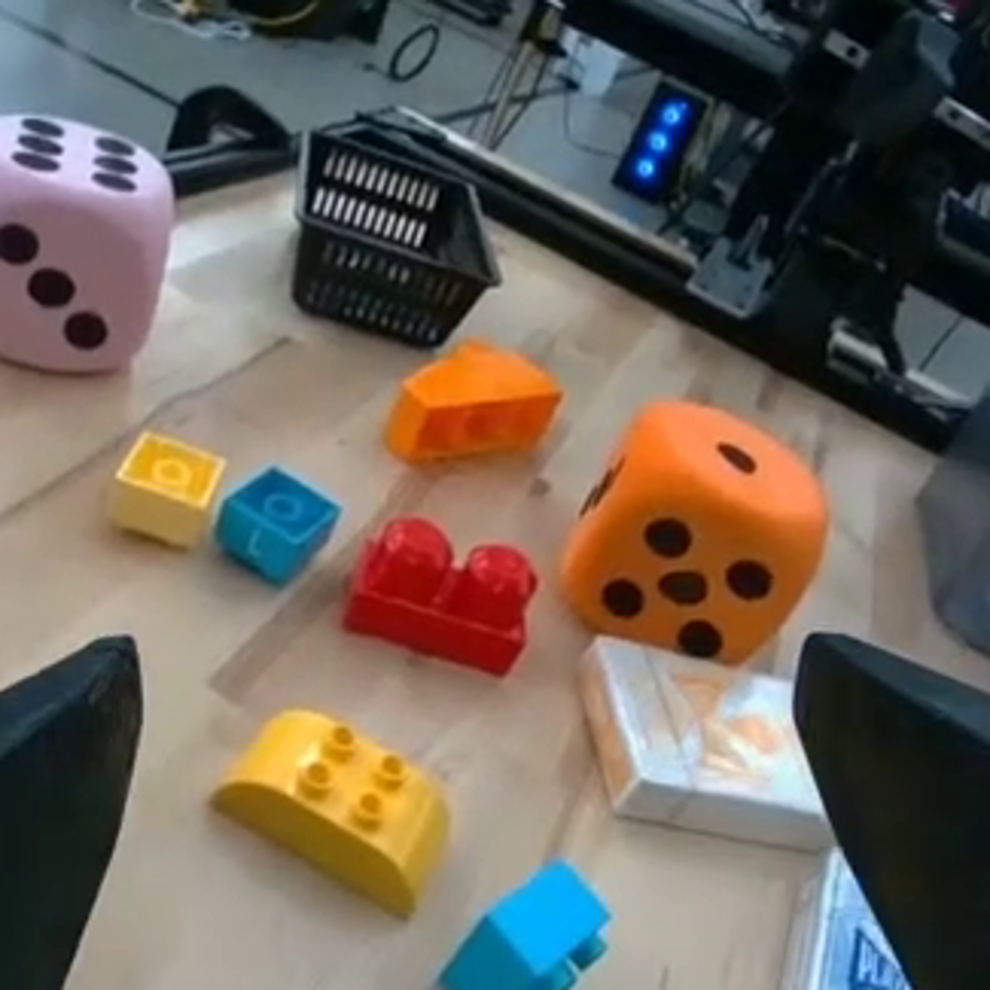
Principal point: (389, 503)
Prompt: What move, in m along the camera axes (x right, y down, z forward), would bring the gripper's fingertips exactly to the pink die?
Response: (-0.135, -0.115, 0.263)

